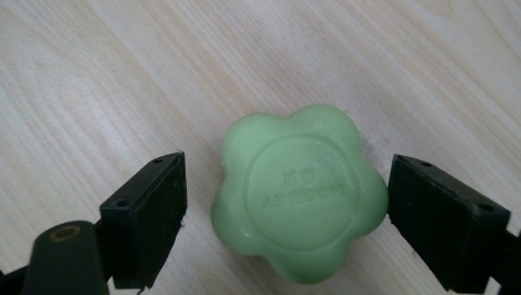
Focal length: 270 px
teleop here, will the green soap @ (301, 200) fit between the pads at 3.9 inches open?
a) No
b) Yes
b
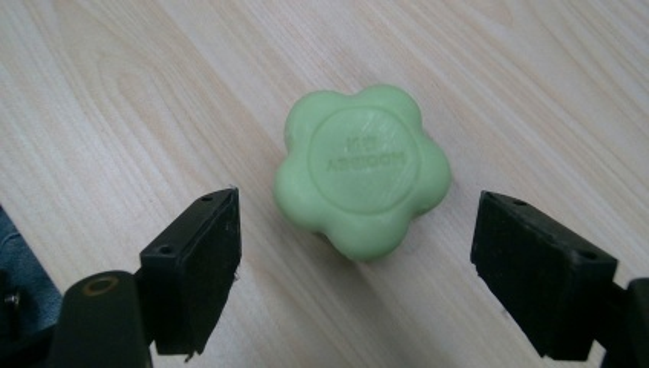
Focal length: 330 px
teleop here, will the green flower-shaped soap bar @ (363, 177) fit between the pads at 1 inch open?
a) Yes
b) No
b
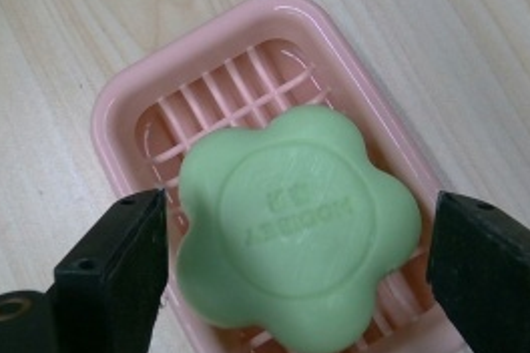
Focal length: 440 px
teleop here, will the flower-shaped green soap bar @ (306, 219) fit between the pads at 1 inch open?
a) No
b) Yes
a
